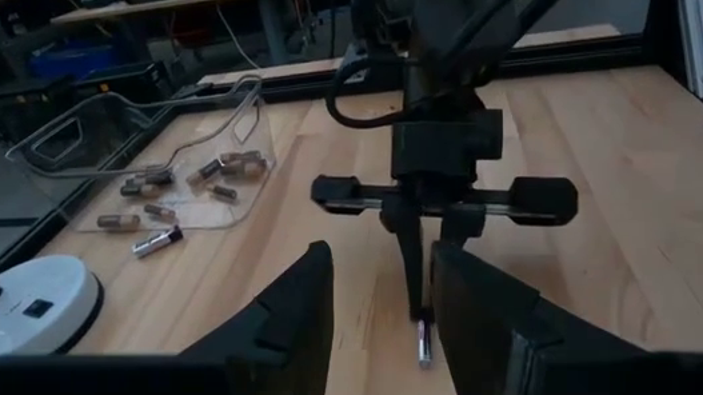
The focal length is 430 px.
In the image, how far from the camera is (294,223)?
0.431 meters

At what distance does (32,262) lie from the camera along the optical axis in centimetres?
40.0

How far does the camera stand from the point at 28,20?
9.829 feet

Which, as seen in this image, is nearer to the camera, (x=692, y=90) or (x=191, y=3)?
(x=692, y=90)

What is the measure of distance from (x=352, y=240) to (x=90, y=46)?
3234 millimetres

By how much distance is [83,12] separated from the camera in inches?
111.60

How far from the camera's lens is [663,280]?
1.010 feet

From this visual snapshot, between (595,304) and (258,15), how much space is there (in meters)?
2.844

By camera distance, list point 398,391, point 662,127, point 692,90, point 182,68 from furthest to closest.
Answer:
1. point 182,68
2. point 692,90
3. point 662,127
4. point 398,391

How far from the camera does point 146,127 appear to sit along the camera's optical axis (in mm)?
658

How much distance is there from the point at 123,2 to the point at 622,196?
319.6 centimetres

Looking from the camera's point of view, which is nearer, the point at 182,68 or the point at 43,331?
the point at 43,331

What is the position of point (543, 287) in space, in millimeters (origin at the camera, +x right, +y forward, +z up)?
(139, 320, -65)

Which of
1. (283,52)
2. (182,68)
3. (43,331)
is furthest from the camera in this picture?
(182,68)

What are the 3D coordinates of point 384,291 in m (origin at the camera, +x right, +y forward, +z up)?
(0.026, 0.341, -0.073)

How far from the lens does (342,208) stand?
13.19 inches

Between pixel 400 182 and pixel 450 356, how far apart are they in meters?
0.221

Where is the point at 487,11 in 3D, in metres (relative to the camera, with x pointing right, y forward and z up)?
(0.080, 0.255, 0.110)

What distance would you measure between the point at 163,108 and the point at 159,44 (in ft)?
10.408

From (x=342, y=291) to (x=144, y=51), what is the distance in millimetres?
3176

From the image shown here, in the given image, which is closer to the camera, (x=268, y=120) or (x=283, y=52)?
(x=268, y=120)

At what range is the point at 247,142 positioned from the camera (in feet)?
1.931

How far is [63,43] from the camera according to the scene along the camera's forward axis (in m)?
2.985
